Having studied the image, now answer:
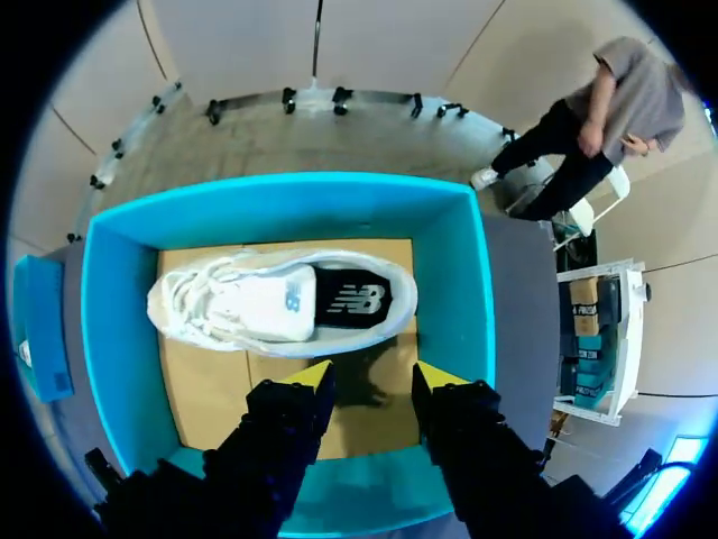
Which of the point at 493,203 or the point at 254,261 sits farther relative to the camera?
the point at 493,203

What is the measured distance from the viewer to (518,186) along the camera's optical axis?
141.4 centimetres

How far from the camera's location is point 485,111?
50.41 inches

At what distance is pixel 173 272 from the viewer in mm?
157

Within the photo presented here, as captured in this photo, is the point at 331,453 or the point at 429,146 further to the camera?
the point at 429,146

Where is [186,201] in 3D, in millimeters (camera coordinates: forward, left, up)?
(134, 146, 58)

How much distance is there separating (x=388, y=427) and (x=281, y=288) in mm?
226

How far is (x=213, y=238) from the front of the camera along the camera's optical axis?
22.1 centimetres

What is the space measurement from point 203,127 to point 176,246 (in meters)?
1.470

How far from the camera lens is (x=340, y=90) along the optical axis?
108.9 centimetres

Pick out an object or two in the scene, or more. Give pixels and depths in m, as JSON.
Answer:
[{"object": "shoe", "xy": [248, 304], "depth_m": 0.166}, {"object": "black insole", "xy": [359, 299], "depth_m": 0.226}]

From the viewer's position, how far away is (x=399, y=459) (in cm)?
23.3

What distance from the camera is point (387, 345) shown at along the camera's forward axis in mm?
277

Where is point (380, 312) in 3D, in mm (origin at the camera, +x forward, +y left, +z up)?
(222, -6, -34)

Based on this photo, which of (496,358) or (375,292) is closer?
(375,292)

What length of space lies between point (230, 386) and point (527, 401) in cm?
47.4

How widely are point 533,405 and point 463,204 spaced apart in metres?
0.404

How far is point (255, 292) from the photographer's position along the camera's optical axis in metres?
0.169
